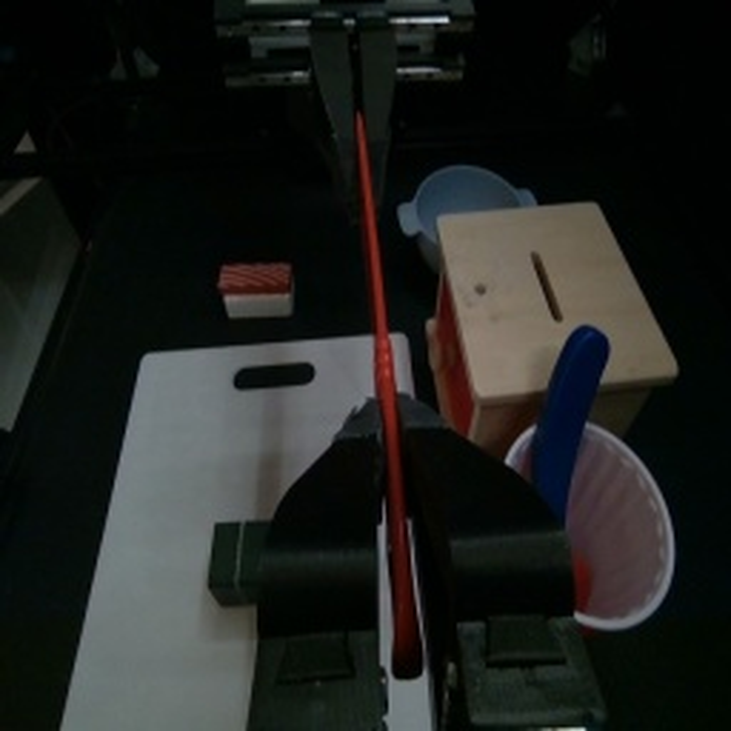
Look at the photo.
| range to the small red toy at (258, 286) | 454 mm |
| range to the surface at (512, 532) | 75 mm |
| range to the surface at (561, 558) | 72 mm |
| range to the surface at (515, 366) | 295 mm |
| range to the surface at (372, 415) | 123 mm |
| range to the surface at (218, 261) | 510 mm |
